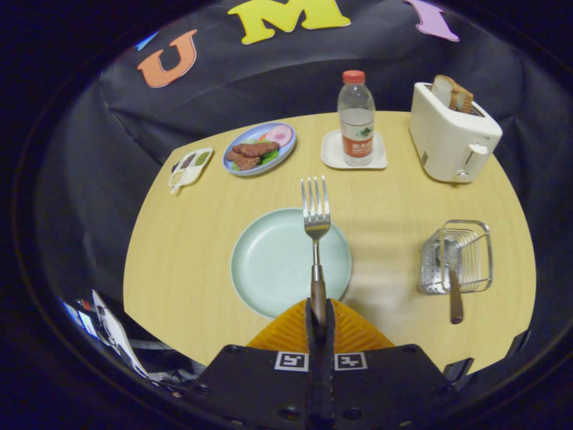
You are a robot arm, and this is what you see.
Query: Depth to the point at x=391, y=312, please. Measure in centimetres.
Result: 22.0 cm.
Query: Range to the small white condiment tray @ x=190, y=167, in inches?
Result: 22.3 in.
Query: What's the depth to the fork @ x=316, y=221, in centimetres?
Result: 17.2 cm.
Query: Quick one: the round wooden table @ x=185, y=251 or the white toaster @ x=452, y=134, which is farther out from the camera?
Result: The round wooden table.
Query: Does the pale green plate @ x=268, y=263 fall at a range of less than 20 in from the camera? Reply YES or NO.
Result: YES.
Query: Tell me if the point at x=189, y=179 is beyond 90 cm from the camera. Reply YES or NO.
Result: NO.
